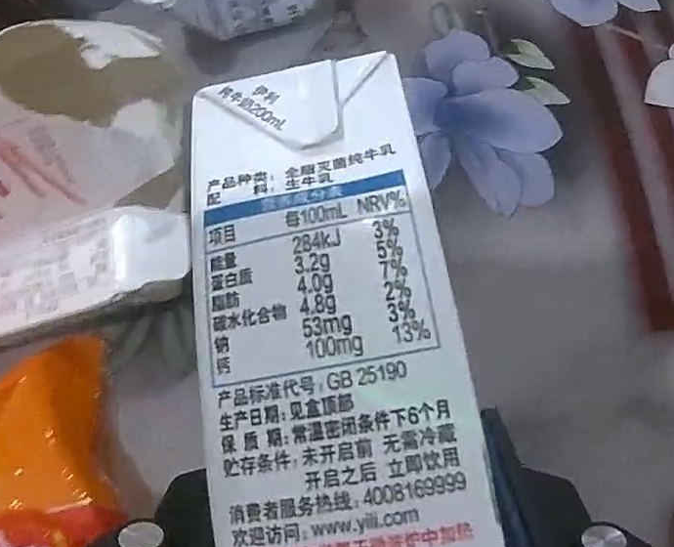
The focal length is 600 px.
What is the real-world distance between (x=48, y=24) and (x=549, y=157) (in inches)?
5.04

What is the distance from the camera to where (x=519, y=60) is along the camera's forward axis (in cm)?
17.0

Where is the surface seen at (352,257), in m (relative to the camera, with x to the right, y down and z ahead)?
(0.002, -0.002, 0.084)

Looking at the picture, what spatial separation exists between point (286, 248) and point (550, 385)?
7.7 centimetres

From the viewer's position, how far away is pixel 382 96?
9.5cm

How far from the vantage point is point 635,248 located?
14.1cm

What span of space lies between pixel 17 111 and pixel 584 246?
0.136 metres

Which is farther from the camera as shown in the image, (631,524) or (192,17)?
(192,17)

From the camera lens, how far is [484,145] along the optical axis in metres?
0.158

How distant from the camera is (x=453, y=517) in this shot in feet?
0.228

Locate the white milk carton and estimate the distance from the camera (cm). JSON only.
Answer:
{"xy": [332, 345], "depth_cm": 7.9}

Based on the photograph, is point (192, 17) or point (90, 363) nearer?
point (90, 363)

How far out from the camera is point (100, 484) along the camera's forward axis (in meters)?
0.111

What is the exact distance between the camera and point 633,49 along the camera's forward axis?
0.170 m

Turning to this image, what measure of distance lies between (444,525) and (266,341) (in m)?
0.034

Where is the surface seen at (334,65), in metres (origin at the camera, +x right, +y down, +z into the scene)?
(-0.001, -0.036, 0.099)

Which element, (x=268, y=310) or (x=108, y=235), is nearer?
(x=268, y=310)

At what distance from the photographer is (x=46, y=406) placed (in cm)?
11.6
